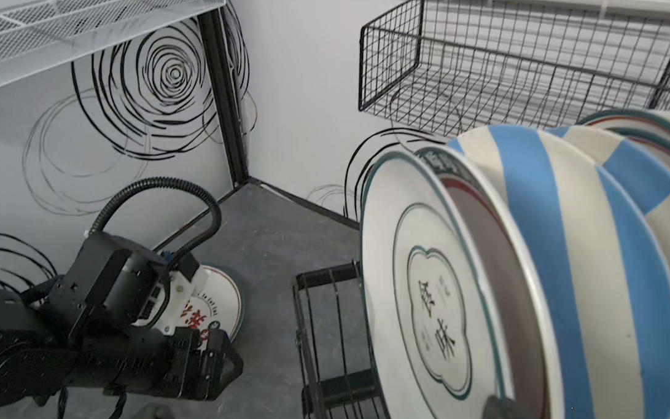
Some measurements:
What's the distance to the spot at (512, 105) from the camera position (m)?
approximately 0.529 m

What's the distance to the spot at (11, 23) from the camera position (m)?
approximately 0.490 m

What's the distance to the black grid basket located at (523, 74) from the camera position (m)?
approximately 0.489 m

What's the distance to the teal-and-red-rimmed plate located at (218, 304) from the camera position (m)?
approximately 0.633 m

What's the distance to the spot at (538, 410) from the camera position (m)?
approximately 0.167 m

What's the distance to the spot at (218, 408) from the camera position (m)?
approximately 0.532 m

The spot at (450, 248) closer than the spot at (27, 62)?
yes

